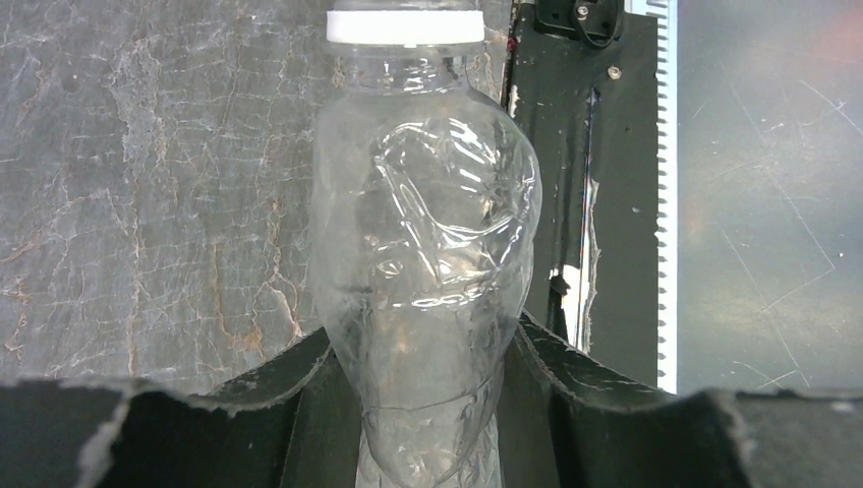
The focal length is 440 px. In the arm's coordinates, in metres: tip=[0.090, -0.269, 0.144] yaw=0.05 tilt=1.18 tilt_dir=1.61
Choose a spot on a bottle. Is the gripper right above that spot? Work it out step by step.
Bottle: pixel (426, 192)
Going straight down, the gripper lands at: (432, 300)
Error right in the image ≈ -0.004 m
Error up in the image ≈ 0.006 m
Image right, in the arm's axes = (cos(yaw), sin(yaw)) = (cos(0.05), sin(0.05)) = (0.999, 0.050)
Image up, in the arm's axes = (-sin(yaw), cos(yaw)) = (-0.050, 0.999)
Move = error right × image right + error up × image up = -0.004 × (0.999, 0.050) + 0.006 × (-0.050, 0.999) = (-0.004, 0.006) m
Goal = tip + move = (0.090, -0.269) + (-0.004, 0.006) = (0.086, -0.263) m
Distance to move = √((-0.004)² + 0.006²) = 0.007 m
Lined up (within 0.02 m)? 0.007 < 0.02, so yes
